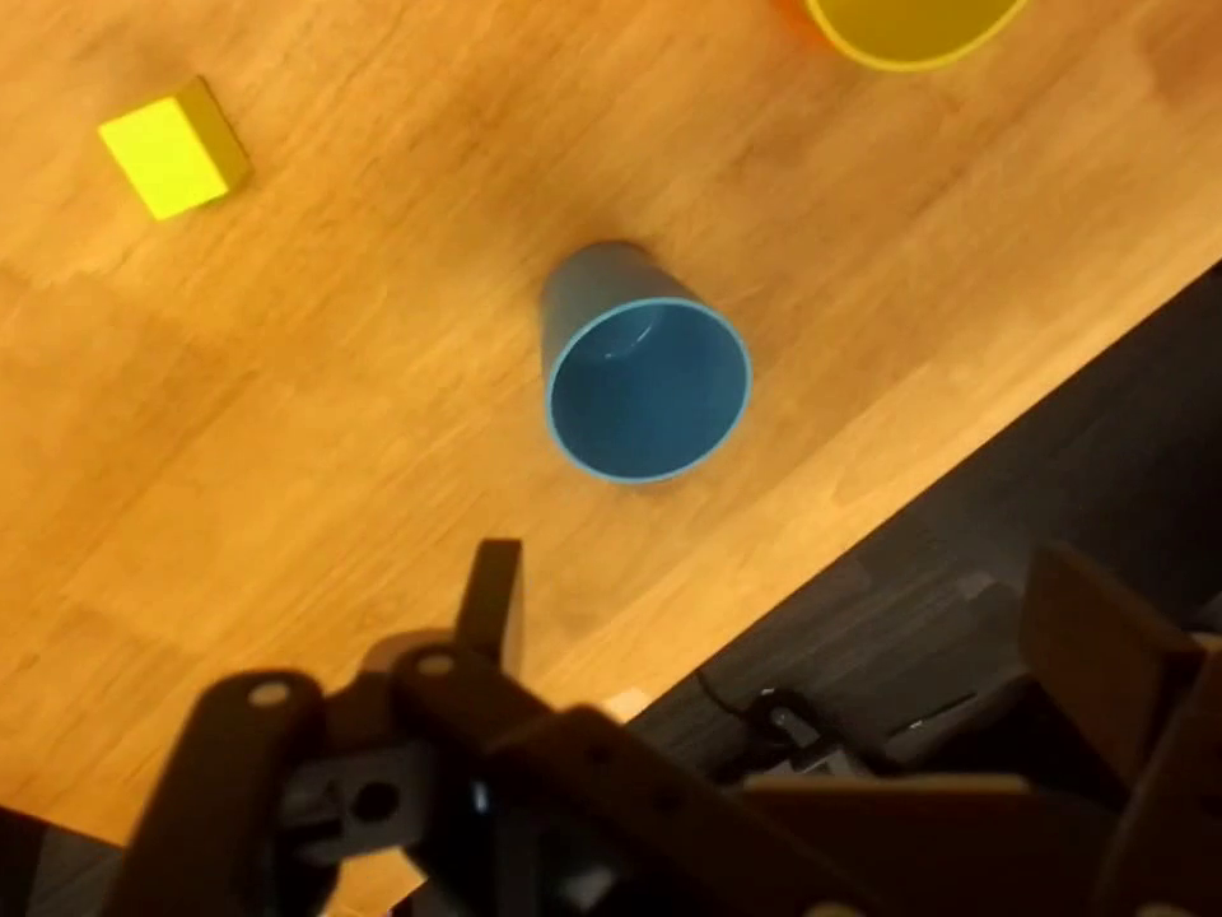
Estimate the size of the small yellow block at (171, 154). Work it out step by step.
Actual size ~ 3.9 cm
Edge pixels: (129, 179), (226, 124)
Size in pixels = sqrt((226 - 129)**2 + (179 - 124)**2) = 112 px
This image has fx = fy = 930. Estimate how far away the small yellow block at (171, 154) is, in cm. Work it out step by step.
Depth = focal length * actual size / size in pixels = 930 * 3.9 / 112 = 32.4 cm
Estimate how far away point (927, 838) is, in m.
0.089
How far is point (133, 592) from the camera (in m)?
0.444
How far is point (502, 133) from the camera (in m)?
0.361
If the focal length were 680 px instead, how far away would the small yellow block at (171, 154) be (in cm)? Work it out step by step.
Depth = focal length * actual size / size in pixels = 680 * 3.9 / 112 = 23.7 cm
